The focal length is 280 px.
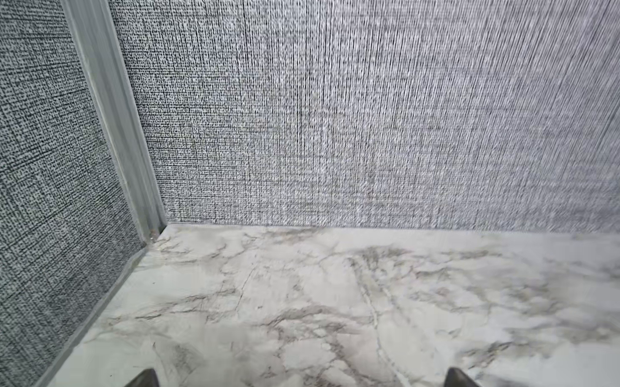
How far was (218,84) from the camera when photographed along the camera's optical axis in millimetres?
448

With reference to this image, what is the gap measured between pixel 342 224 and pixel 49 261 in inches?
17.15

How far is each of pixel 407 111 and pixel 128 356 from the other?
0.486m

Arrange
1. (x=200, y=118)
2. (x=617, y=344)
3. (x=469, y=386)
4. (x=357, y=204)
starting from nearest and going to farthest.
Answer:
(x=469, y=386), (x=617, y=344), (x=200, y=118), (x=357, y=204)

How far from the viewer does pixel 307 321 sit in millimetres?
321

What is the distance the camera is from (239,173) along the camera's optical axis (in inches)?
19.94

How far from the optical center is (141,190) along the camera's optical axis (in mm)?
486

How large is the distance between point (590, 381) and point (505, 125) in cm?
34.4

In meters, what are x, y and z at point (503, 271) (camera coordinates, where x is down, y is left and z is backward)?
(0.107, -0.275, -0.413)

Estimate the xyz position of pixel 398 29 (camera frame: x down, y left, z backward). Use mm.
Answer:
(-212, -122, -427)

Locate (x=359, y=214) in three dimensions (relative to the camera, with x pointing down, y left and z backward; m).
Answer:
(0.040, -0.091, -0.530)

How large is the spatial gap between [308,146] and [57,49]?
0.354 m

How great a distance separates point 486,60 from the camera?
44.7cm

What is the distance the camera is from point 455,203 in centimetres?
53.4

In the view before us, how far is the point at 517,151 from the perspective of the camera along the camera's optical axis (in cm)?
50.1

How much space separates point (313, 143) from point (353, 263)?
7.88 inches

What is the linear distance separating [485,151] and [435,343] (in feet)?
1.079

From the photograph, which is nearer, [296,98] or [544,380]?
[544,380]

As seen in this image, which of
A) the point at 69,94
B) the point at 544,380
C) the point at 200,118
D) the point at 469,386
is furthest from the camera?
the point at 200,118

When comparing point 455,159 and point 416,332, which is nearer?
point 416,332

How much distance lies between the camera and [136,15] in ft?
1.350

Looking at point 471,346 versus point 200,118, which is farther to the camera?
point 200,118

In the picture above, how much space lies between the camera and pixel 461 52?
1.451 ft
